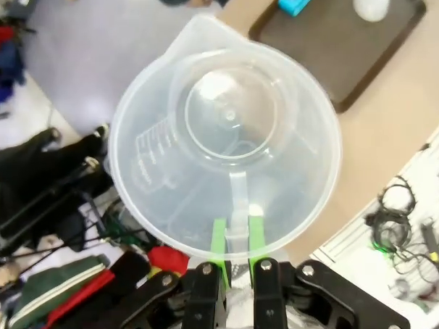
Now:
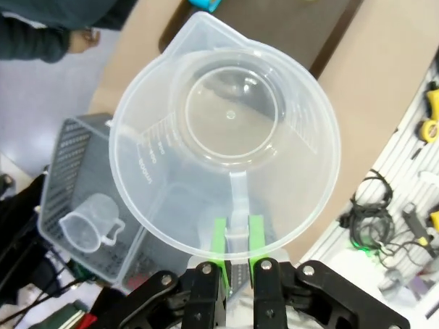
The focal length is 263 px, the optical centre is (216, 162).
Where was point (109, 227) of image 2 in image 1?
[170, 175]
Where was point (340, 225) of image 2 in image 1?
[365, 223]
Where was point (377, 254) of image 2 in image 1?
[392, 258]
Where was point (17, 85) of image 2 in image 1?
[83, 47]
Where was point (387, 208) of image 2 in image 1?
[408, 216]
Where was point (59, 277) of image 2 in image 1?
[86, 231]
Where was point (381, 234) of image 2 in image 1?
[398, 240]
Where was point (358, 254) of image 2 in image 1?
[376, 254]
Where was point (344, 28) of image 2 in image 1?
[395, 49]
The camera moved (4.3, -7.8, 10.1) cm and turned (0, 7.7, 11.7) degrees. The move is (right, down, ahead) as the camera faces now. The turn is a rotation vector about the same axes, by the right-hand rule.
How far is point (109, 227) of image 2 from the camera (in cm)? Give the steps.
Same point in image 1: (170, 175)
Lens distortion: too large to triangulate
Depth by eye ≈ 53.1 cm
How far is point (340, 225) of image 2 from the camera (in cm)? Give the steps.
Same point in image 1: (365, 223)
Lens distortion: too large to triangulate
Depth by eye ≈ 66.9 cm
